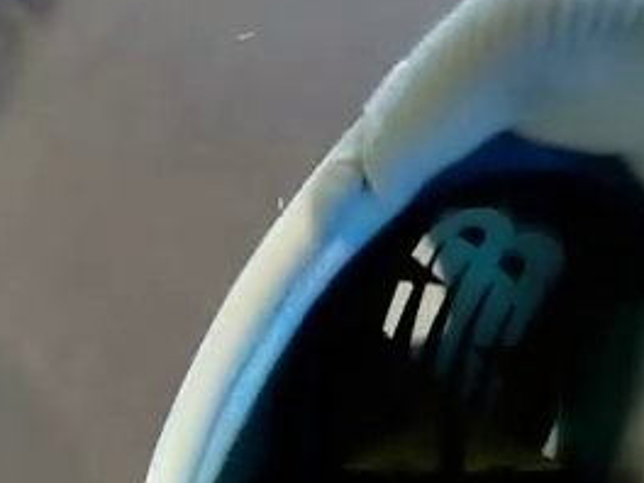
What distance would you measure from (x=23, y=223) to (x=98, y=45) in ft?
0.22

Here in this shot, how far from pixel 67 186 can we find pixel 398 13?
124 mm

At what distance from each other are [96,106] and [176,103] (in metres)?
0.03

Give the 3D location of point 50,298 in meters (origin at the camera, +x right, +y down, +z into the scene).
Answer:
(-0.092, 0.019, 0.154)

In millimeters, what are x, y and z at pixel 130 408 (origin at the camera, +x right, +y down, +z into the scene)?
(-61, 50, 145)

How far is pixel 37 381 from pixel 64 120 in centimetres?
8.7

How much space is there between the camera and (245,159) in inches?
6.00

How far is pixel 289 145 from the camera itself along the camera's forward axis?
151mm

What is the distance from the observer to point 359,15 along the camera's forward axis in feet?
0.51

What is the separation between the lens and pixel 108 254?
0.15 metres

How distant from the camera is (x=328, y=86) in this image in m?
0.15

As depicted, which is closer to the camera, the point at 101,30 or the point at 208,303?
the point at 208,303

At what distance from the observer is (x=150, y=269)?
151 millimetres

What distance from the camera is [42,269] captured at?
0.510ft

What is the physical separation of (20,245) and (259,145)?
0.09 metres

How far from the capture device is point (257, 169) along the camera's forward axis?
0.497 feet

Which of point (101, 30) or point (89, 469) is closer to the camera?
point (89, 469)

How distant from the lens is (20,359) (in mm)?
152

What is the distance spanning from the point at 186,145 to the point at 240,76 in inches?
1.07

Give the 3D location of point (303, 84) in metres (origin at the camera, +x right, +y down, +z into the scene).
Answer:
(-0.007, -0.048, 0.154)
